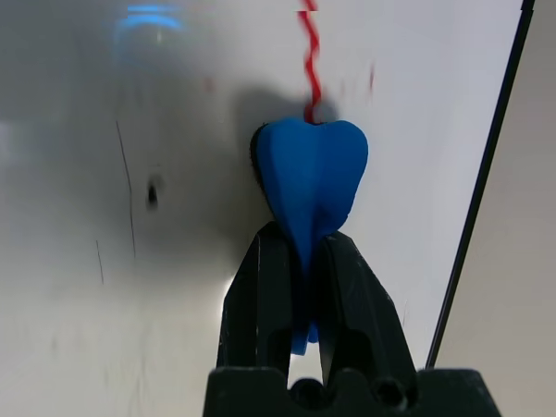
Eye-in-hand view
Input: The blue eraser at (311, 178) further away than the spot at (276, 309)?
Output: Yep
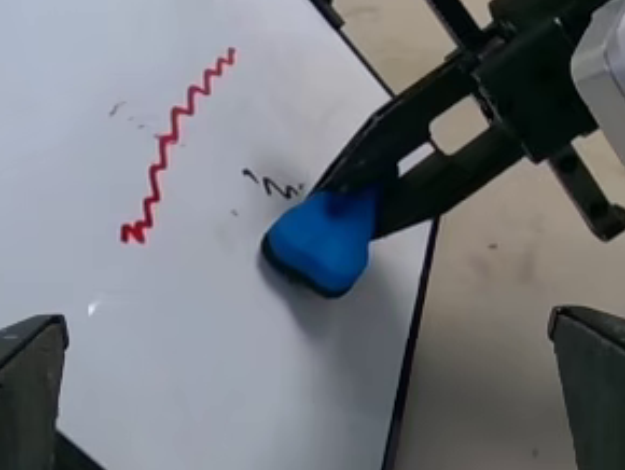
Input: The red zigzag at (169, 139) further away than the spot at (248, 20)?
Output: Nope
